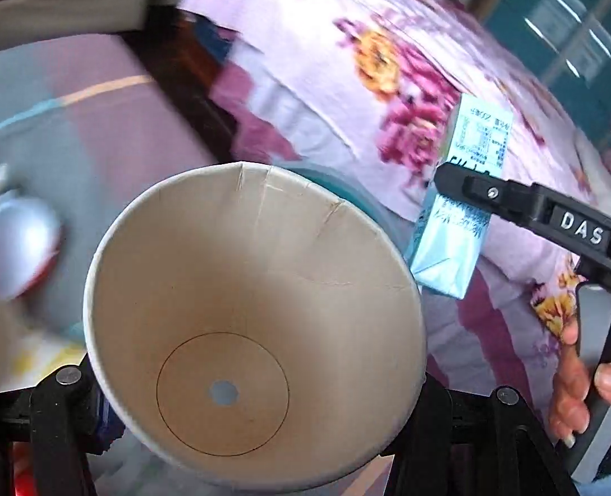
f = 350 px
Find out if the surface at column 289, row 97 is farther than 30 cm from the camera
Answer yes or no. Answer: yes
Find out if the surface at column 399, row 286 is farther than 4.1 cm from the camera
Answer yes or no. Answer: yes
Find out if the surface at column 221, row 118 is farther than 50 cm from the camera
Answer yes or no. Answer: yes
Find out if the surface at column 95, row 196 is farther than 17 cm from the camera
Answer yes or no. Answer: yes
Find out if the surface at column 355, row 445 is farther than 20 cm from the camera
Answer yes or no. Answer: no
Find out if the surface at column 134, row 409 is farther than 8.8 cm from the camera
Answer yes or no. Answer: no
